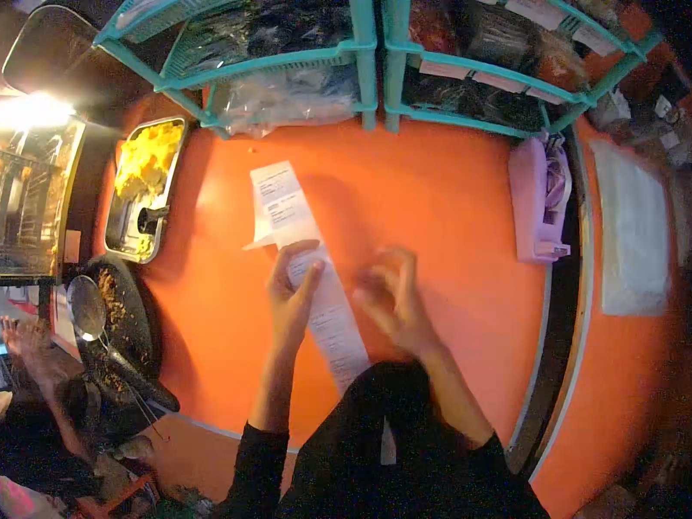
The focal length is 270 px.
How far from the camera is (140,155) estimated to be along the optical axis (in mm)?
400

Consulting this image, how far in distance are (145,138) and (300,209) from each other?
425 mm

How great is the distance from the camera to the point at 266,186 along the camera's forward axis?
366mm

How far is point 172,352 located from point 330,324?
34.3cm

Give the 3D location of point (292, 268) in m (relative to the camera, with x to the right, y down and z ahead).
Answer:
(-0.070, 0.012, 0.348)

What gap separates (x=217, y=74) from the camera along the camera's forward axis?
0.855 ft

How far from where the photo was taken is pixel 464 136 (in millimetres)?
389

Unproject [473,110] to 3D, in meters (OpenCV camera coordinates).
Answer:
(0.218, -0.250, 0.357)

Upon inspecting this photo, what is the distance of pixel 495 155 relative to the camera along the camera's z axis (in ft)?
1.268

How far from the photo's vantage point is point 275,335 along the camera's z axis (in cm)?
31.1

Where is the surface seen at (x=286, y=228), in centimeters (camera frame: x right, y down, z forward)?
(-8.3, -4.3, 36.2)

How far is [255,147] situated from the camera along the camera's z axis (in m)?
0.428

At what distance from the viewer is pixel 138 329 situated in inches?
15.79

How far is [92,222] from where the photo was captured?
42.3cm
